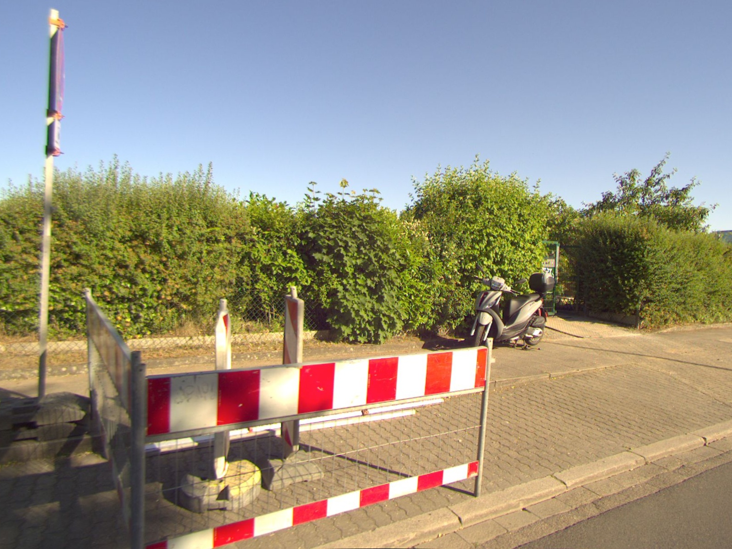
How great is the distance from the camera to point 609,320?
433 inches

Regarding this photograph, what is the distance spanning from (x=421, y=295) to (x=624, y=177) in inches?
444

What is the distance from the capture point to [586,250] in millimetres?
11610

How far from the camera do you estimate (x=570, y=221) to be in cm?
1317

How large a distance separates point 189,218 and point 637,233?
9917 mm

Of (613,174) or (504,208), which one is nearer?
(504,208)

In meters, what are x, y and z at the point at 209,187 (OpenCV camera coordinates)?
(-2.13, -1.14, 6.29)

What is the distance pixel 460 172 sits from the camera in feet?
29.6

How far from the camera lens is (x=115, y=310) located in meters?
5.64

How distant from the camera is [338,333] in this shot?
687cm

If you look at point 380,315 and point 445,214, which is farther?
point 445,214

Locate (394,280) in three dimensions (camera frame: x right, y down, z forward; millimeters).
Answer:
(438, 84, 6971)

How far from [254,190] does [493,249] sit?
4190 mm

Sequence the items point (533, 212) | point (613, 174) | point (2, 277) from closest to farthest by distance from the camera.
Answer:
point (2, 277) → point (533, 212) → point (613, 174)

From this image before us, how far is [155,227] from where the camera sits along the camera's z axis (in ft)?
18.3

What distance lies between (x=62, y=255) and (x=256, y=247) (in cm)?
220

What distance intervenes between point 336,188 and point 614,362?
4.88 meters

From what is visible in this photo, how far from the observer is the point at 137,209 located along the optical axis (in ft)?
18.3

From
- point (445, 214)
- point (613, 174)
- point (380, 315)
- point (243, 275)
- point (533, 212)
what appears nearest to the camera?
point (243, 275)

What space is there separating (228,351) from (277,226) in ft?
6.09

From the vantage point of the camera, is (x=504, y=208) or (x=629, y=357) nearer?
(x=629, y=357)

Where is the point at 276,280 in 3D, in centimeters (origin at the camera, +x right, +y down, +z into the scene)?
(-132, 8, 675)

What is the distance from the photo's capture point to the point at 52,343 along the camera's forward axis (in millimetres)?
5331
